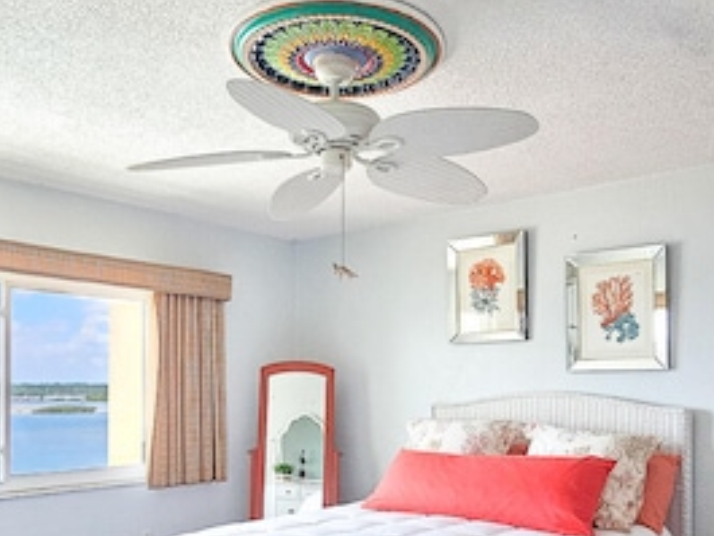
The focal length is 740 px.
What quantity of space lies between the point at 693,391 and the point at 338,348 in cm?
228

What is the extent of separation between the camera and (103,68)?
261 centimetres

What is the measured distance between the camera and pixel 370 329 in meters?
4.81

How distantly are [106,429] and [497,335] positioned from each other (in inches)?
93.2

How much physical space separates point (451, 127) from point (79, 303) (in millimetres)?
2925

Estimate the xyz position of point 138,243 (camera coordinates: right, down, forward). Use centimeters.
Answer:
(-127, -10, 442)

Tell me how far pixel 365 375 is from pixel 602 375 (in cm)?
158

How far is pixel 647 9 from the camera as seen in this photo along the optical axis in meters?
2.20

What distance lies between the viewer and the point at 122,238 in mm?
4342

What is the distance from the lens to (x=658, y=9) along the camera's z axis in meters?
2.20

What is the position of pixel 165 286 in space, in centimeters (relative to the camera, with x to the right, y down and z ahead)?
(-112, 15, 440)

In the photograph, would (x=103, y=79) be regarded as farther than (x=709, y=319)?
No

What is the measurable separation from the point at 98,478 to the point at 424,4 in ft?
10.4

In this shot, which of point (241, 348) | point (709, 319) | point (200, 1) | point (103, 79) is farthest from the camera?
point (241, 348)

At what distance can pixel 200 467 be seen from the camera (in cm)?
446

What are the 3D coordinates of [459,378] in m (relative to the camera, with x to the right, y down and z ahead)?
(0.61, 0.68, 4.32)

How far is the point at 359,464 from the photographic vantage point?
15.5ft

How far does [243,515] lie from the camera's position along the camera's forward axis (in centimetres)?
475

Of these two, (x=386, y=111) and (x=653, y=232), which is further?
(x=653, y=232)

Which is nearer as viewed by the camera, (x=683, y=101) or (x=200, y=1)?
(x=200, y=1)

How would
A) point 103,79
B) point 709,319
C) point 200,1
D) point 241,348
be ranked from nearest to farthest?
point 200,1
point 103,79
point 709,319
point 241,348

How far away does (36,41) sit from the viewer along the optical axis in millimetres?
2434

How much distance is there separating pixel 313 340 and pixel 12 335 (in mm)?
1950
